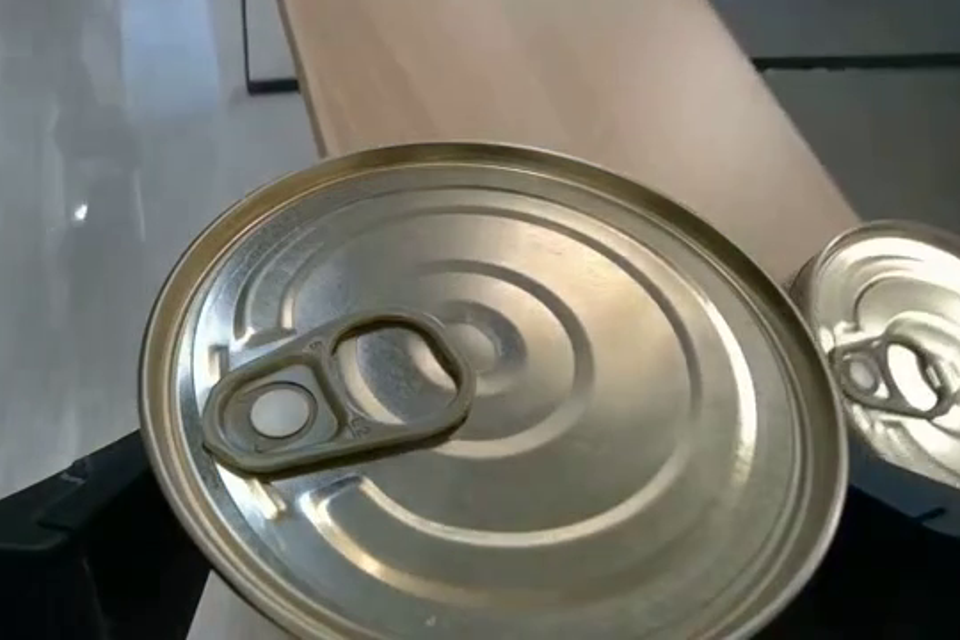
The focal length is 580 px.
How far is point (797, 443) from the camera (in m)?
0.075
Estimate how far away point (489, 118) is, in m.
0.216
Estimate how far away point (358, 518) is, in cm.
6.9
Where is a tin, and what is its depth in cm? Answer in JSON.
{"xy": [888, 292], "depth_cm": 16.2}
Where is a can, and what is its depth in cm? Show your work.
Position in the image: (552, 470)
Endpoints: (141, 390), (834, 390)
Span in the image = 834 − 141 = 693 px
Actual span ≈ 9.2 cm
Distance from the camera = focal length × actual span ÷ span in the image = 580 × 9.2 ÷ 693 = 7.7 cm
